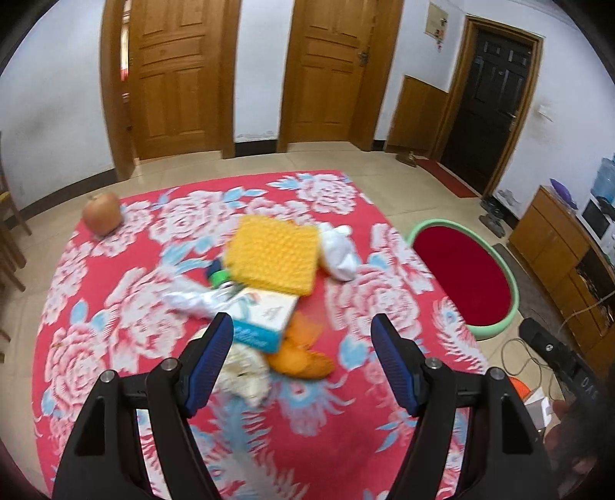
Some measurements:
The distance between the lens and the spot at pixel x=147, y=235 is 28.7 centimeters.
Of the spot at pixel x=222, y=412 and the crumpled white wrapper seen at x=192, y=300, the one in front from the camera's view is the spot at pixel x=222, y=412.
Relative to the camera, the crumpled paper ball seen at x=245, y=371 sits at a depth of 15.6 centimeters.
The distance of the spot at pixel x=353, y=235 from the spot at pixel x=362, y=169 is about 167.8 centimeters.
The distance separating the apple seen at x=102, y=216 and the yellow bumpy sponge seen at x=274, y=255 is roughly 27.4 centimeters.
